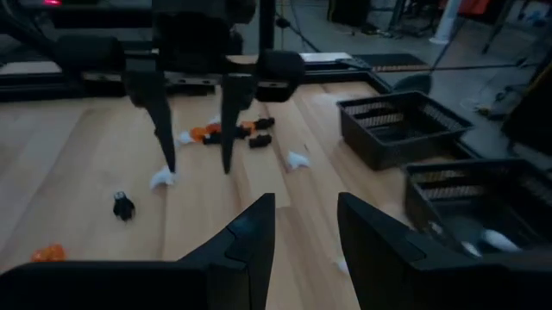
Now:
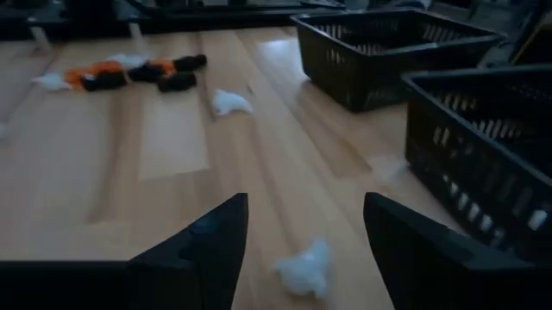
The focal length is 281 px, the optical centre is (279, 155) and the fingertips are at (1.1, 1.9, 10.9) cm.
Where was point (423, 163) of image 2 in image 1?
[410, 208]
